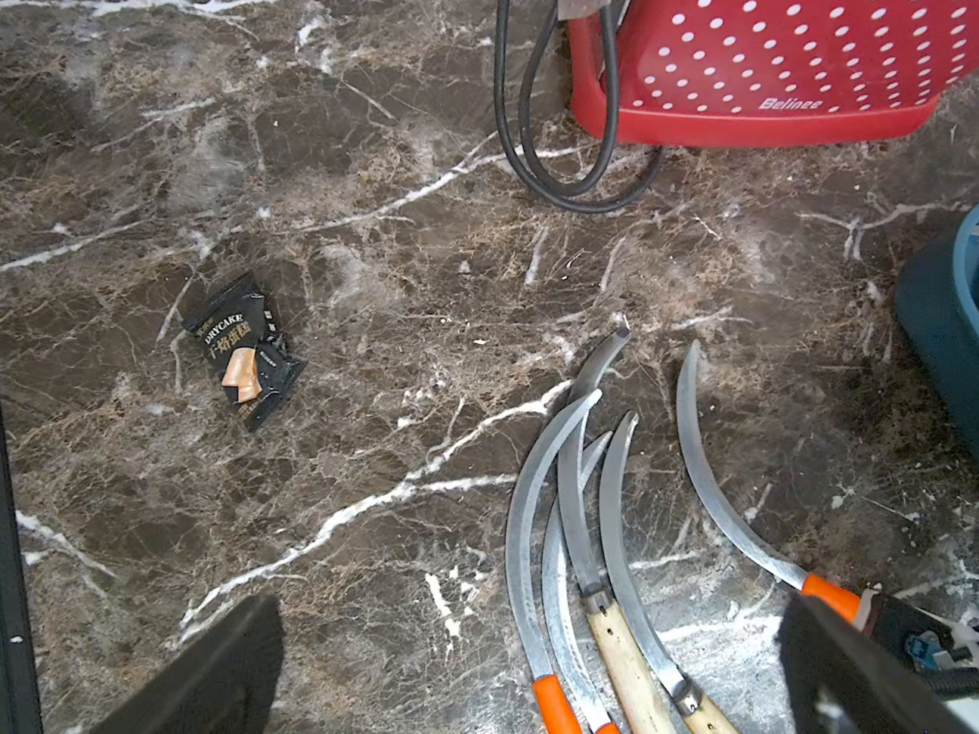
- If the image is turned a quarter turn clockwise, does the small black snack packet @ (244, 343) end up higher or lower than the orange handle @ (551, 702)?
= higher
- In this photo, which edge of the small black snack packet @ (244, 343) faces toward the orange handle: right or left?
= right
